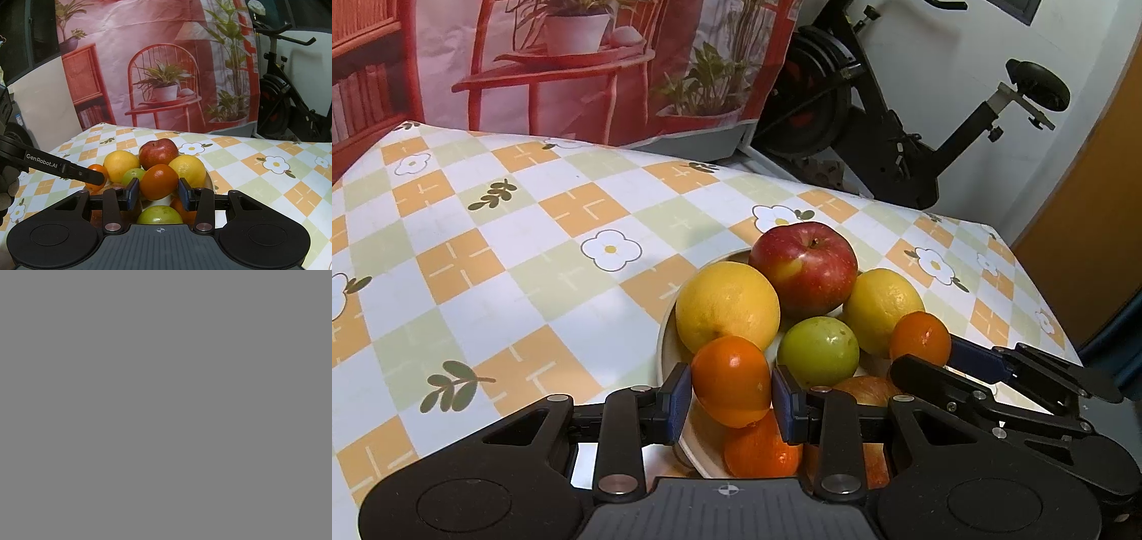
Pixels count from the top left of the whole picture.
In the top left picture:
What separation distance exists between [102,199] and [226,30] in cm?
108.1

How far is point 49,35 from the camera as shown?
840 mm

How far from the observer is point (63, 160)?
0.433ft

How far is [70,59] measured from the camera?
636 millimetres

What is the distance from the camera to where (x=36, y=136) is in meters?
1.026

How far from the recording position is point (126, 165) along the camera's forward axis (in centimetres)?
23.2

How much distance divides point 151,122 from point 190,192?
813 mm

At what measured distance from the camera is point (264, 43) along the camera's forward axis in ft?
2.563

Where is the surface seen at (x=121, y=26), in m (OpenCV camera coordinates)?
(-0.195, -0.627, 0.620)

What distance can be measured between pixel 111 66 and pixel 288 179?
0.839m

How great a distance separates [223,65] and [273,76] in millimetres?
426

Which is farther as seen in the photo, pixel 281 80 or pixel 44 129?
pixel 44 129

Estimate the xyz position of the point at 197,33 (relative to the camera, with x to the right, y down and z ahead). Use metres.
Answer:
(0.223, -0.643, 0.704)

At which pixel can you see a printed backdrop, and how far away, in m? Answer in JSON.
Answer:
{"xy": [158, 62], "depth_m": 0.751}

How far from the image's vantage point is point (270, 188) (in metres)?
0.179

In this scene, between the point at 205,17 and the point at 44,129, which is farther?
the point at 44,129

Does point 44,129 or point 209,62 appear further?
point 44,129

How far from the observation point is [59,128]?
1064 millimetres
